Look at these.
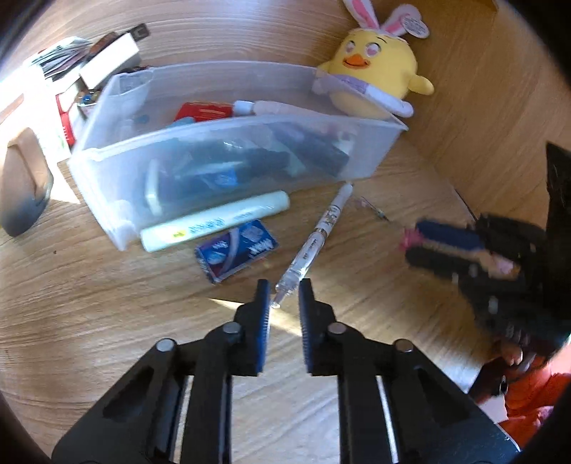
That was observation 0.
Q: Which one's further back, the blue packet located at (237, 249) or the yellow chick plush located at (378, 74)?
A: The yellow chick plush.
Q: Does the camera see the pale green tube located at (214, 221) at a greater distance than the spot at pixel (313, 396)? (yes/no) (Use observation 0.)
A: Yes.
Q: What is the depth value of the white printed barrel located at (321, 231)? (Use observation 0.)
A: 6.1 inches.
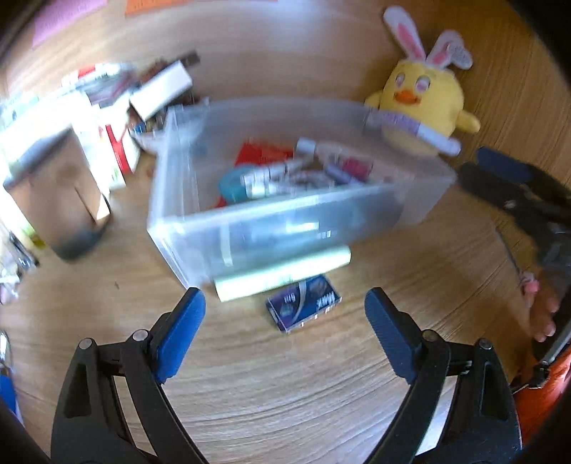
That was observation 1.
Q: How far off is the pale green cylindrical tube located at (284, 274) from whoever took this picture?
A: 6.1 inches.
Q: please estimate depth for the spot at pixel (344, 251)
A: 6.7 inches.
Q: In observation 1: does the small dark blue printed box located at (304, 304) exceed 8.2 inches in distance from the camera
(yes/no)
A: No.
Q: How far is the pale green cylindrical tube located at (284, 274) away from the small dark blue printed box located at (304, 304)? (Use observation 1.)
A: 1.0 inches.
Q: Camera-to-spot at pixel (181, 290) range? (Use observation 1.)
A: 5.9 inches.
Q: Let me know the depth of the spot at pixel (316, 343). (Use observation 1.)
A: 5.4 inches.
